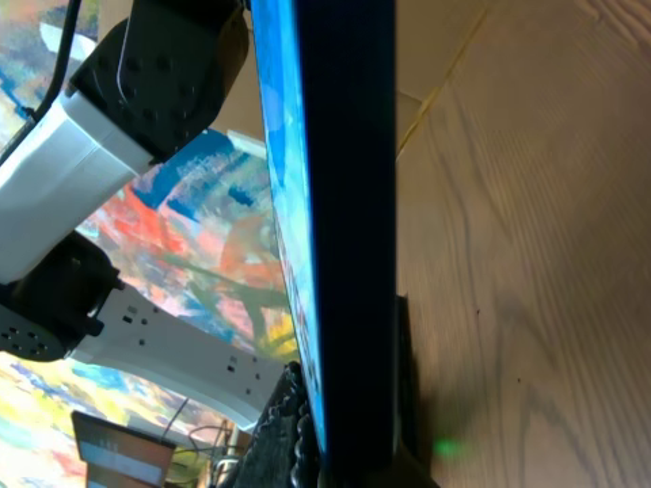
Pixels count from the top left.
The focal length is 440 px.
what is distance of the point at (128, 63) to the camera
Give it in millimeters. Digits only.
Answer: 190
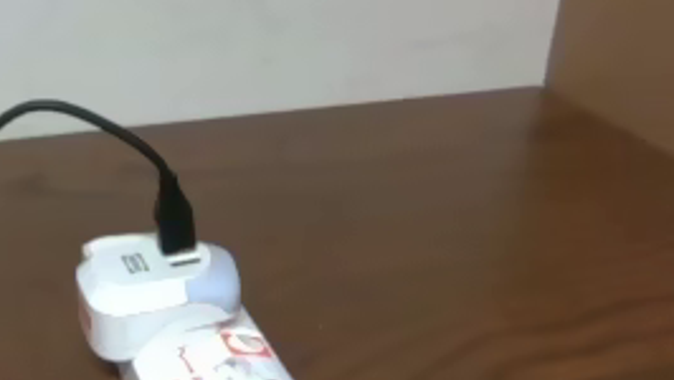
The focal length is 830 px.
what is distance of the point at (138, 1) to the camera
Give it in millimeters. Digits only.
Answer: 581
